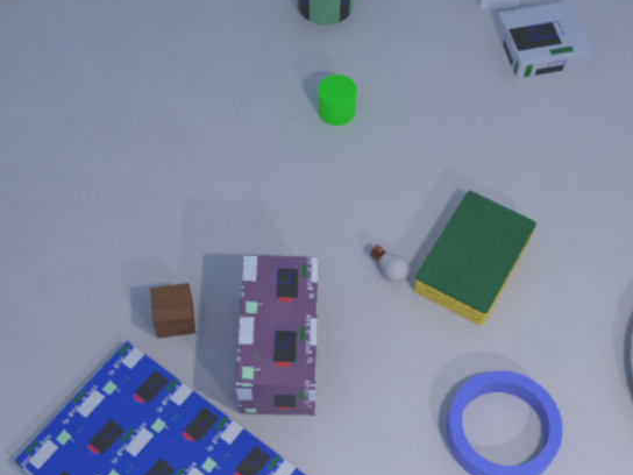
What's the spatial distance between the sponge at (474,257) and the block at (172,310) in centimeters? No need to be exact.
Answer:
A string stretched from the sponge at (474,257) to the block at (172,310) would measure 28 centimetres.
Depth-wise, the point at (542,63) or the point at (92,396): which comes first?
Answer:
The point at (542,63) and the point at (92,396) differ in depth, and the closer of them is the point at (92,396).
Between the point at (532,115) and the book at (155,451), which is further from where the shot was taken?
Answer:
Between the book at (155,451) and the point at (532,115), the greater distance from the camera belongs to the point at (532,115).
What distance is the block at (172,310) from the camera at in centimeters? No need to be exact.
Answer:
Relative to the camera, the block at (172,310) sits at a depth of 90 centimetres.
